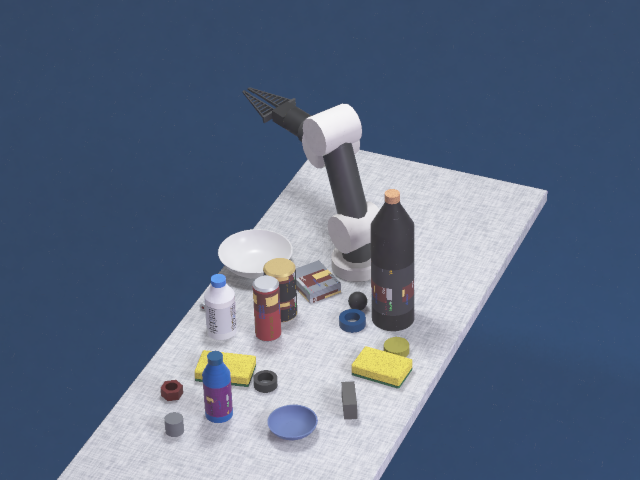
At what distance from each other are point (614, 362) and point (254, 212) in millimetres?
1158

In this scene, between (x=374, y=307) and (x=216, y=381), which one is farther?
(x=374, y=307)

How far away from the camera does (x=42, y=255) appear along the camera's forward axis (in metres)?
5.636

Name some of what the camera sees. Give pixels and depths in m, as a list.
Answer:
- bottle [217,389]: 3.919 m
- cylinder [174,424]: 3.921 m

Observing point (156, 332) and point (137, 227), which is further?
point (137, 227)

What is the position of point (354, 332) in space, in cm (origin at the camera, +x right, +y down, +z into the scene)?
(7.0, 18.8, 418.4)

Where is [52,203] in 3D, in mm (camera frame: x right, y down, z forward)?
(-759, -104, 5837)

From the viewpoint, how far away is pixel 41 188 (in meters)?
5.900

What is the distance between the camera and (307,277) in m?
4.293

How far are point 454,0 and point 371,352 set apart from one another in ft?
9.307

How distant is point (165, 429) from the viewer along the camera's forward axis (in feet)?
12.936

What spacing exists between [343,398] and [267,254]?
1.776 feet

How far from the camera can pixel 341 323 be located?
4185 millimetres

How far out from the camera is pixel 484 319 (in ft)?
17.570

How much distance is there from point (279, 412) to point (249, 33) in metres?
2.805

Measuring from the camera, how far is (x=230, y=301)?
4.132 metres

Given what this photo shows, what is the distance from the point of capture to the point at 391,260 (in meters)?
4.080

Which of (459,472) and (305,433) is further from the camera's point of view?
(459,472)
